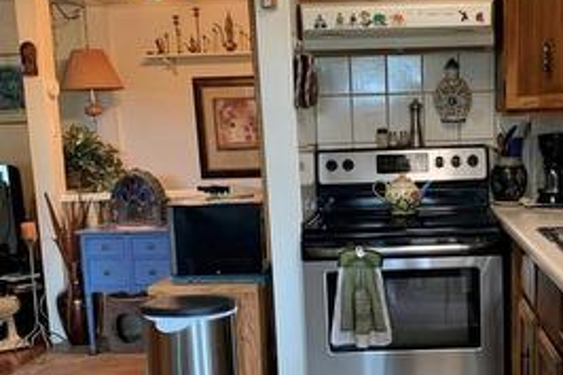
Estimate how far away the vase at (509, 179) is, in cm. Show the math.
Opposite edges: (508, 157), (508, 202)
True span: about 19.4 cm
Apparent span = 202 - 157 = 45 px
Focal length: about 810 px
Distance from the camera = focal length * true span / apparent span = 810 * 19.4 / 45 = 349.2 cm
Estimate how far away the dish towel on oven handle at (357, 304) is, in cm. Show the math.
Opposite edges: (361, 246), (360, 348)
True span: about 38.0 cm
Apparent span = sqrt((361 - 360)^2 + (348 - 246)^2) = 102 px
Distance from the camera = focal length * true span / apparent span = 810 * 38.0 / 102 = 301.8 cm
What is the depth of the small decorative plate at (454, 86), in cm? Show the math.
Opposite edges: (452, 57), (452, 124)
True span: about 29.9 cm
Apparent span = 124 - 57 = 67 px
Distance from the camera = focal length * true span / apparent span = 810 * 29.9 / 67 = 361.5 cm
